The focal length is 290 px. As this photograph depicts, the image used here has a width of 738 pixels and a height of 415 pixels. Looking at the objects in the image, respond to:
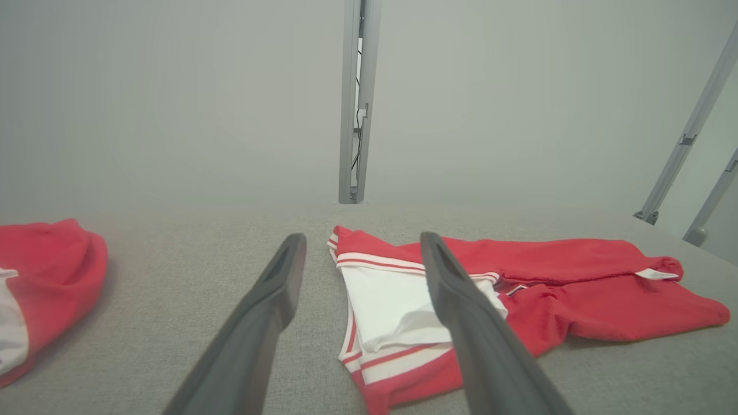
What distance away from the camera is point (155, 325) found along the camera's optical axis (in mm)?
240

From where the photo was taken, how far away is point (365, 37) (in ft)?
2.117

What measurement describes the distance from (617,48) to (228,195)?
1.089 meters

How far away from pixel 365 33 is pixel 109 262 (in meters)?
0.627

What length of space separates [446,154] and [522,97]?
9.58 inches

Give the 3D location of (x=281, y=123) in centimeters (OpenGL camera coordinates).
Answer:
(-21.0, 20.0, -69.0)

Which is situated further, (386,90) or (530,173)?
(530,173)

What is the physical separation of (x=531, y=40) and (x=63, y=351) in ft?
3.130

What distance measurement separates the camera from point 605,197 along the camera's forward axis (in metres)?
0.943

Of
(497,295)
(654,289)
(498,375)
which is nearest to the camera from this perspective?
(498,375)

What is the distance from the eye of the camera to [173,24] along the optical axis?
0.562 m

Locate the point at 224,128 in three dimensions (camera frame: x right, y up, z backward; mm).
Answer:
(-339, 186, -674)

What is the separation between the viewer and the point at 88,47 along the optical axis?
1.806ft

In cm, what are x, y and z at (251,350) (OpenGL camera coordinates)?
(-2.5, -3.1, -6.2)

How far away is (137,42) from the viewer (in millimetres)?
564

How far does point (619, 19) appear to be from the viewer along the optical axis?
0.692 m

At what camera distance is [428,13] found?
2.099ft

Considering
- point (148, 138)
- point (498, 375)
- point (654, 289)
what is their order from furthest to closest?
point (148, 138), point (654, 289), point (498, 375)

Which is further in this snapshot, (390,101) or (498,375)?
(390,101)

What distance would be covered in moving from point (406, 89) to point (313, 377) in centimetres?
66.2

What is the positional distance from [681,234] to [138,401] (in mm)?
1392

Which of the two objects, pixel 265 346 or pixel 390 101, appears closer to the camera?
pixel 265 346

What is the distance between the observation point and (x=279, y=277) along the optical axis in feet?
0.262
